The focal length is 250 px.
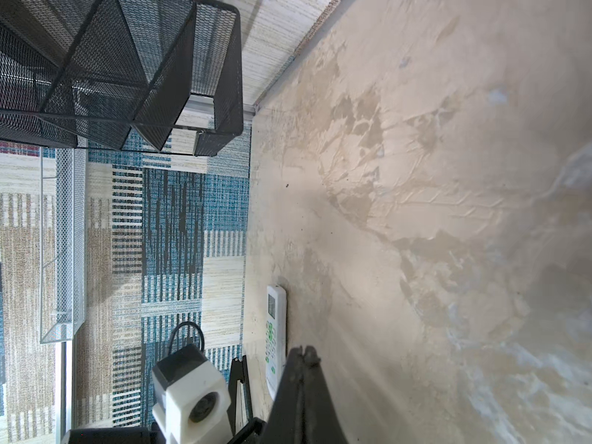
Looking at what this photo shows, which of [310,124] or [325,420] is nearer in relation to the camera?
[325,420]

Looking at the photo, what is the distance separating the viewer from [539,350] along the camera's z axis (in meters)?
0.095

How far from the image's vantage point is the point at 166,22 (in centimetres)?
34.7

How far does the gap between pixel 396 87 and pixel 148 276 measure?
27.07 inches

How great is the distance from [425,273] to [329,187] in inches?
5.05

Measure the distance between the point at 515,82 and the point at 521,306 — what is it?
8.8 centimetres

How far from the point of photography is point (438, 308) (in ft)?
0.443

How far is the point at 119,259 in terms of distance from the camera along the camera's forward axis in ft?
2.032

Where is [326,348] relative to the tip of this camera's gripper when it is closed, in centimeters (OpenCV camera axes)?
(3.0, 6.8, 15.4)

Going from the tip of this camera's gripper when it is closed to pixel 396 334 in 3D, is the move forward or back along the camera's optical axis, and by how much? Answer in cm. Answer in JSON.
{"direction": "forward", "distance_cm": 6.8}

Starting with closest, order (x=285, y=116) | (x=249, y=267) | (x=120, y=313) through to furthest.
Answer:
(x=285, y=116), (x=249, y=267), (x=120, y=313)

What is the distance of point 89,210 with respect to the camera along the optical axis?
0.586 m

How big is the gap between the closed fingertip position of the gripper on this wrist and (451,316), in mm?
86

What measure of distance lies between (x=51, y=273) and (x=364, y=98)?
0.736 meters

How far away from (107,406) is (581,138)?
0.934 metres

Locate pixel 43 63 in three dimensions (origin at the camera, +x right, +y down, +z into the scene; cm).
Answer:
(-40.3, -23.7, 40.6)

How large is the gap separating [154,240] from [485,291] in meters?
0.691

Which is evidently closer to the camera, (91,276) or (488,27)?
(488,27)

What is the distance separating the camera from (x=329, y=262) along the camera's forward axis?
246mm

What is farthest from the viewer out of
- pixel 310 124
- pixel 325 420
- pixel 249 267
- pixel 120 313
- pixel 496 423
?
pixel 120 313

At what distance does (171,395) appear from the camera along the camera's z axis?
15.5 centimetres

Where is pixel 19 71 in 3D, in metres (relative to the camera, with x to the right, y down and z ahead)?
(-0.432, -0.221, 0.399)

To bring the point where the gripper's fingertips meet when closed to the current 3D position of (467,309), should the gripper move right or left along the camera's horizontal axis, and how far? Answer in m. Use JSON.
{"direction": "right", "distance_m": 0.083}

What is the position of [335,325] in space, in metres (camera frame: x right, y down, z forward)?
(0.037, 0.090, 0.235)

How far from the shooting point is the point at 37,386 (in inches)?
23.20

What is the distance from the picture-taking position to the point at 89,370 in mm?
627

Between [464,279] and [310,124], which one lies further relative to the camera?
[310,124]
